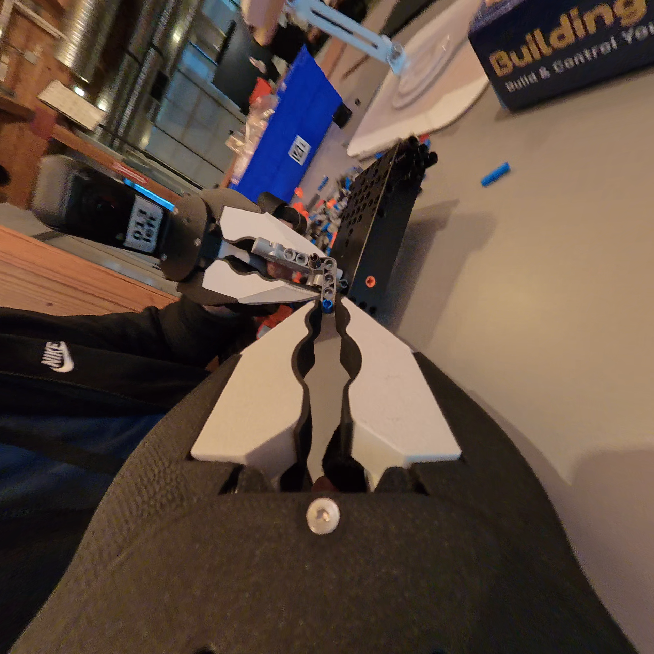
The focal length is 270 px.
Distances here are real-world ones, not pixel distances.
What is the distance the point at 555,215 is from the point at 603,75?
7.4cm

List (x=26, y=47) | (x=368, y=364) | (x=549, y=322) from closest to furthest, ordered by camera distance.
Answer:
(x=368, y=364) → (x=549, y=322) → (x=26, y=47)

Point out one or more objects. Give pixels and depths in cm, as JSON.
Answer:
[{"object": "L-beam", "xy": [328, 283], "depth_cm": 14.9}, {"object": "assembly", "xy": [283, 254], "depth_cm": 16.5}, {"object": "logo", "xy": [63, 358], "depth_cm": 29.5}]

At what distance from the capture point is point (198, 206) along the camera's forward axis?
0.222m

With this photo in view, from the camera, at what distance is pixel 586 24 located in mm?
122

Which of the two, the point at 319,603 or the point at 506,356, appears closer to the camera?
the point at 319,603

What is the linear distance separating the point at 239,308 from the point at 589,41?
267mm

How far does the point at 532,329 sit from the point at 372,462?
10.4 centimetres

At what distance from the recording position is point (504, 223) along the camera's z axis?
0.157 m

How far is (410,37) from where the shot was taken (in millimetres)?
384

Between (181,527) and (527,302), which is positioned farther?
(527,302)

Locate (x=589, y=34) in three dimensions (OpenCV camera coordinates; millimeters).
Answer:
(120, -133, 125)

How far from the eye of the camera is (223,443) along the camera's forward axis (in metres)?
0.066

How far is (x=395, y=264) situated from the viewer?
8.66 inches

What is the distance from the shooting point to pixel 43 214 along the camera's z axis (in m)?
0.162

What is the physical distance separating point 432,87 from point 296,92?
1.081ft

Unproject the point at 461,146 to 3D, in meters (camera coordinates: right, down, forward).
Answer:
(0.103, -0.139, 0.211)

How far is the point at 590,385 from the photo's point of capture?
10.2cm
